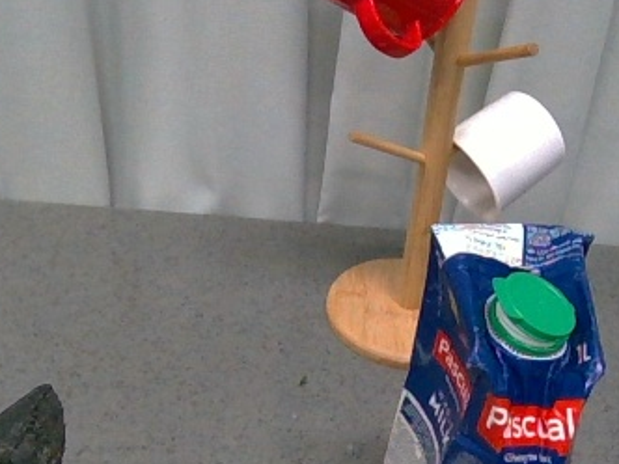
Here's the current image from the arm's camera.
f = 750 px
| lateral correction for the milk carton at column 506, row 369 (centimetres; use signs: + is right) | 6.5 |
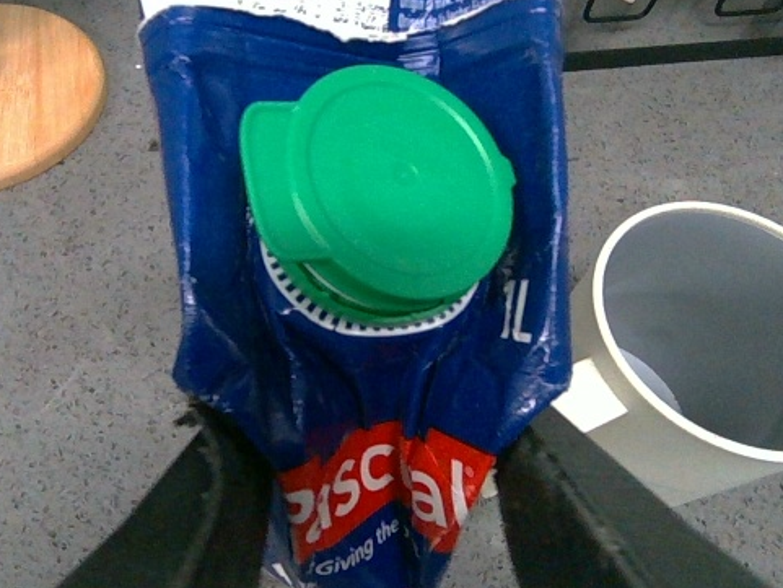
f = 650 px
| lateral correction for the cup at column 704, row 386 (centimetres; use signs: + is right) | 14.0 |
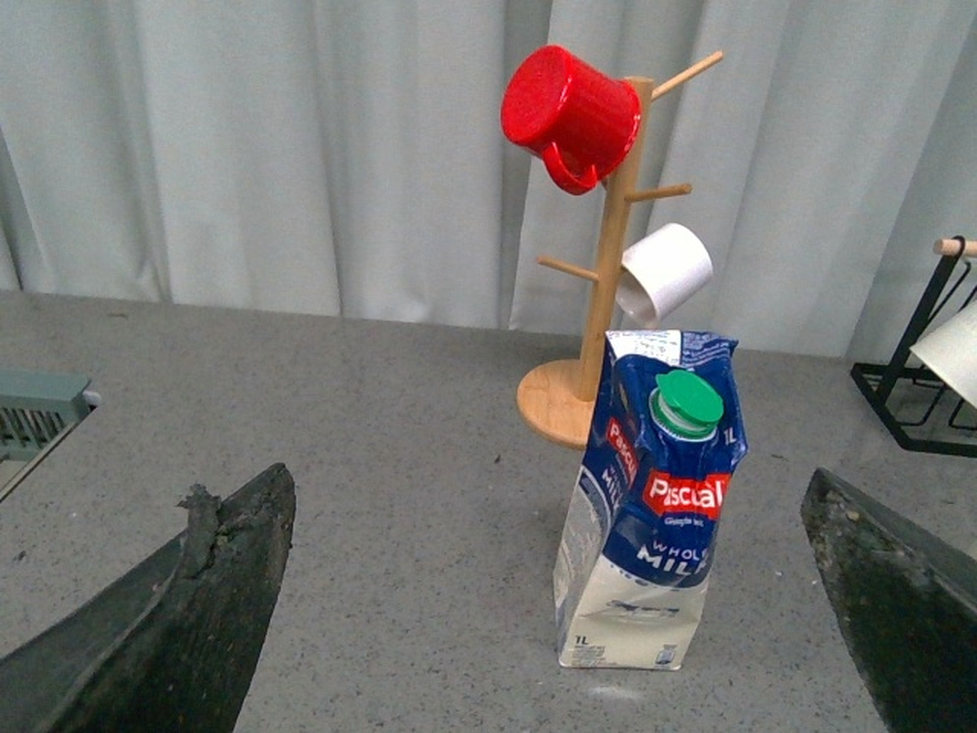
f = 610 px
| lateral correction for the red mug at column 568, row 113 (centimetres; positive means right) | 4.1 |
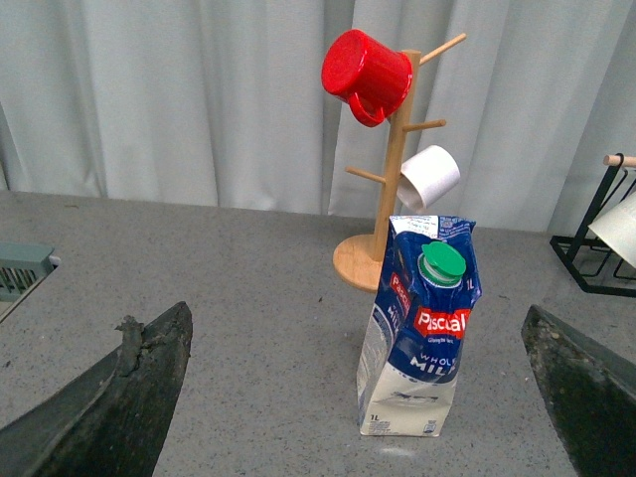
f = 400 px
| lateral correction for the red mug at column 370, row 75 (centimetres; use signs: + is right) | 4.2 |
